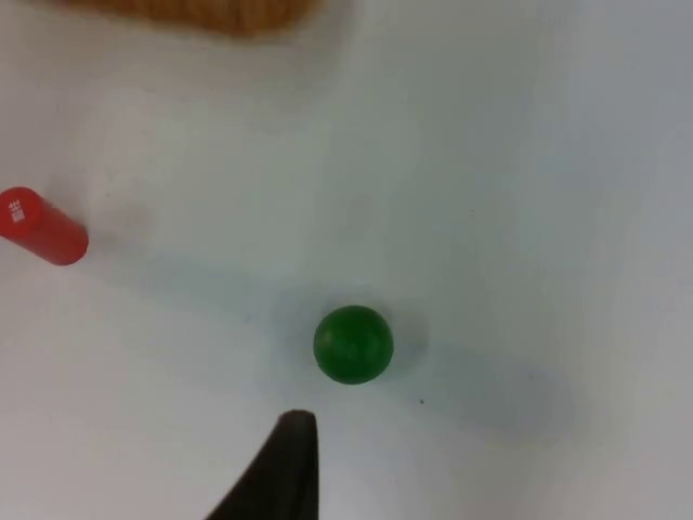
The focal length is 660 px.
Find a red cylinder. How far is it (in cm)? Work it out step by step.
Location: (42, 228)
Opposite edges: (28, 251), (51, 206)
Apparent size = √((51 − 28)² + (251 − 206)²) = 51 px
Physical size ≈ 2.8 cm
Distance = focal length × physical size ÷ apparent size = 660 × 2.8 ÷ 51 = 36.2 cm
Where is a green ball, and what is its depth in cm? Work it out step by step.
Location: (354, 345)
Opposite edges: (313, 345), (393, 345)
Apparent size = 393 − 313 = 80 px
Physical size ≈ 4.4 cm
Distance = focal length × physical size ÷ apparent size = 660 × 4.4 ÷ 80 = 36.3 cm
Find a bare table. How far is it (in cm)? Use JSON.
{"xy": [520, 163], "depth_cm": 41.4}
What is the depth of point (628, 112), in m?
0.421
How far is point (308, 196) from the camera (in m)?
0.412
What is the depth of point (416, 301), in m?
0.393
